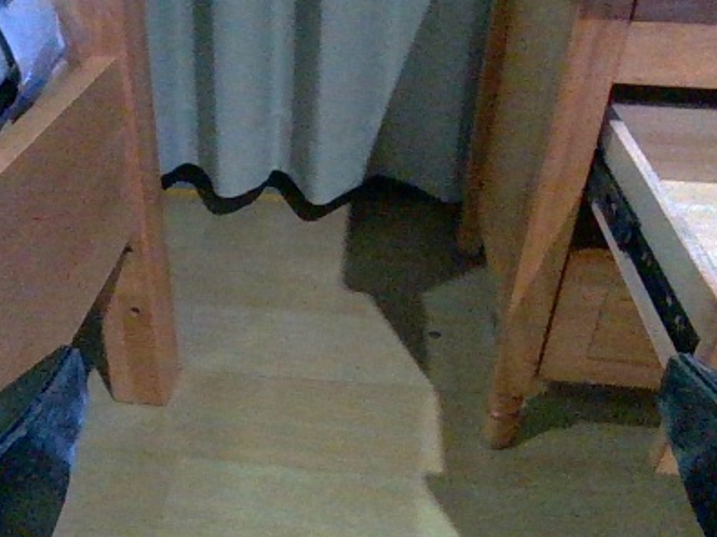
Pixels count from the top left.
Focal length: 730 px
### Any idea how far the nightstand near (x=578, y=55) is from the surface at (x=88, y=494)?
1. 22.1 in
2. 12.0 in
1

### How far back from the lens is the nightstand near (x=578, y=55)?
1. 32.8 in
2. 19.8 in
2

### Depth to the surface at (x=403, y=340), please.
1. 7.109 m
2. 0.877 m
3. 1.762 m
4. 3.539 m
2

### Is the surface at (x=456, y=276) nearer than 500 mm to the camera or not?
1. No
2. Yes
1

